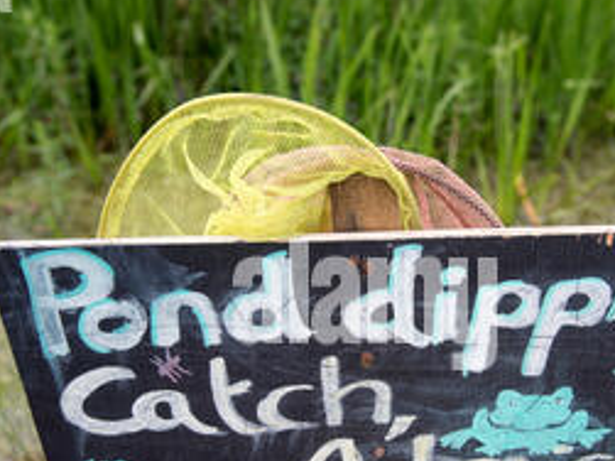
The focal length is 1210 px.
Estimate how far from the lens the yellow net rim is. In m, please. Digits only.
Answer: 1.005
